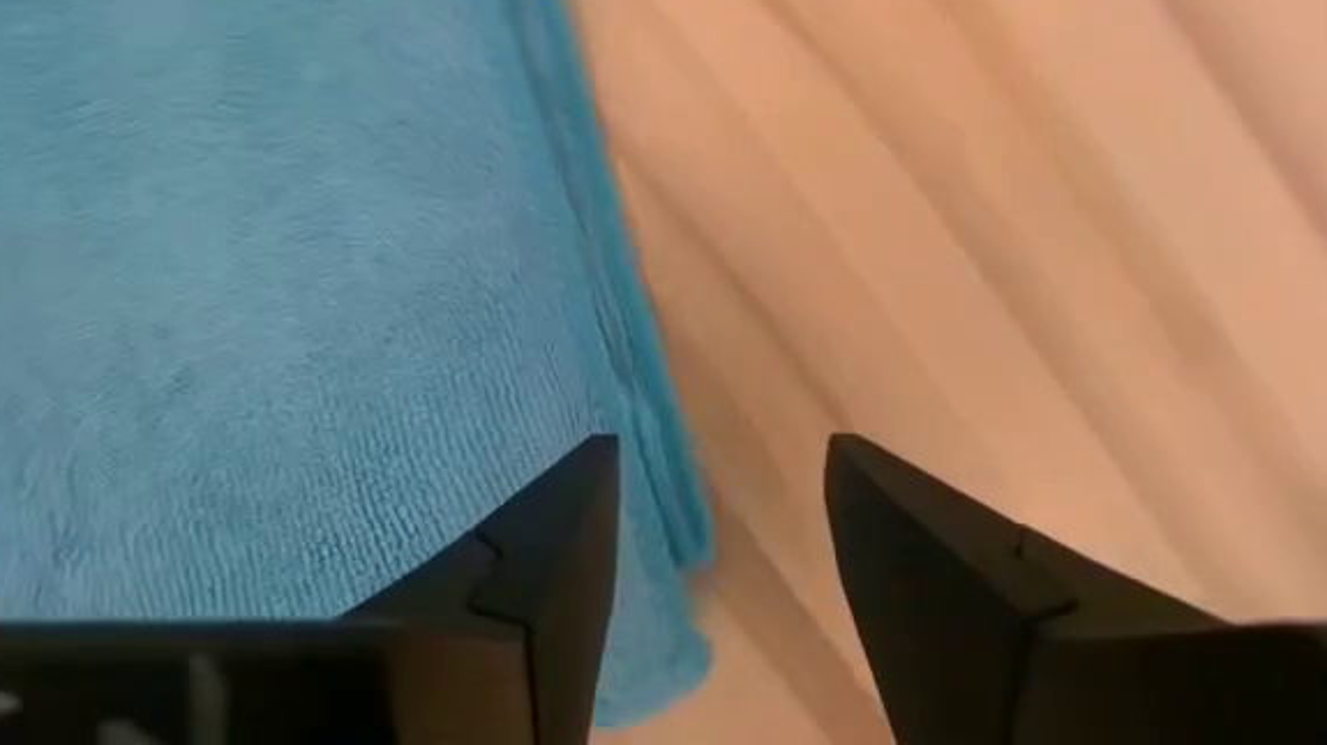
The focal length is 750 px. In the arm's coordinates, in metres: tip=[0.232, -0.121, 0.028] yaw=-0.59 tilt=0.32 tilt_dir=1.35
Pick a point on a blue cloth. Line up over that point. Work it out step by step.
Blue cloth: pixel (234, 261)
Spot straight below the gripper: (741, 423)
Offset right in the image ≈ -0.101 m
Offset up in the image ≈ 0.030 m
Image right, in the arm's axes = (cos(yaw), sin(yaw)) = (cos(-0.59), sin(-0.59)) = (0.831, -0.556)
Image up, in the arm's axes = (-sin(yaw), cos(yaw)) = (0.556, 0.831)
Move = offset right × image right + offset up × image up = -0.101 × (0.831, -0.556) + 0.030 × (0.556, 0.831) = (-0.067, 0.081) m
Goal = tip + move = (0.232, -0.121) + (-0.067, 0.081) = (0.165, -0.040) m
Length of the move = √((-0.067)² + 0.081²) = 0.105 m
Lined up before moving (within 0.02 m)? 0.105 ≥ 0.02, so no
